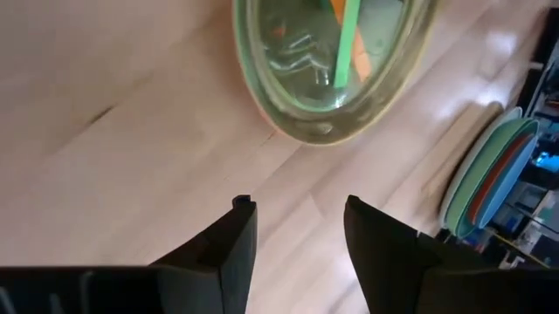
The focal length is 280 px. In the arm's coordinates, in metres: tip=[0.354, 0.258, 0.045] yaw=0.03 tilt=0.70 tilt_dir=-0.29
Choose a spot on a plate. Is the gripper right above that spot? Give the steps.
Plate: at (327, 61)
Where the gripper would land: (228, 147)
Gap right in the picture ≈ 0.063 m
Gap up in the picture ≈ 0.036 m
Picture right, in the arm's axes = (cos(yaw), sin(yaw)) = (cos(0.03), sin(0.03)) = (1.000, 0.030)
Picture up, in the arm's axes = (-sin(yaw), cos(yaw)) = (-0.030, 1.000)
Move = gap right × picture right + gap up × picture up = 0.063 × (1.000, 0.030) + 0.036 × (-0.030, 1.000) = (0.062, 0.038) m
Target = tip + move = (0.354, 0.258) + (0.062, 0.038) = (0.416, 0.296) m
Length of the move = √(0.062² + 0.038²) = 0.073 m
Lined up (within 0.02 m)? 0.073 ≥ 0.02, so no
